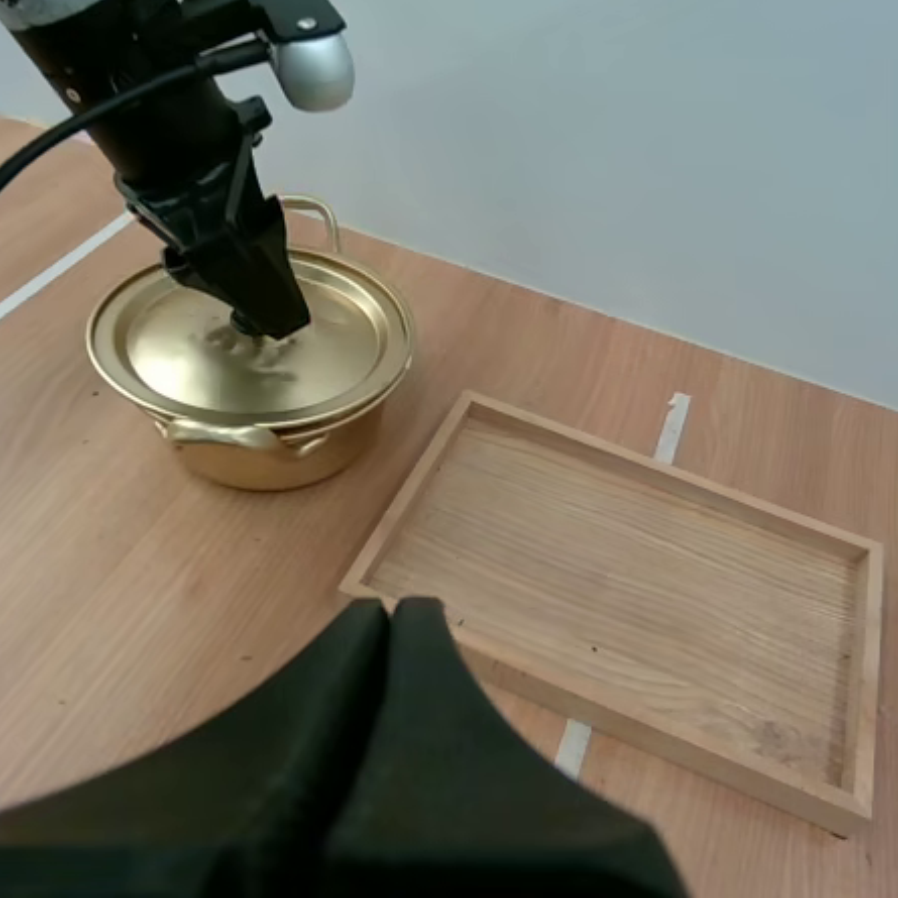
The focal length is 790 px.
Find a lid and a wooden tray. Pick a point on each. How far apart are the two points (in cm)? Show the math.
Lid: pixel (166, 348), depth ≈ 41.6 cm
Wooden tray: pixel (687, 616), depth ≈ 41.1 cm
Offset in the image plane ≈ 31.0 cm
Depth offset = 41.6 - 41.1 = 0.5 cm
Straight-line distance = √(offset in the image plane² + depth offset²) = √(31.0² + 0.5²) = 31.0 cm
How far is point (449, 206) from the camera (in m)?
0.582
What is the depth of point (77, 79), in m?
0.281
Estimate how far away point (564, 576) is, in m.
0.419
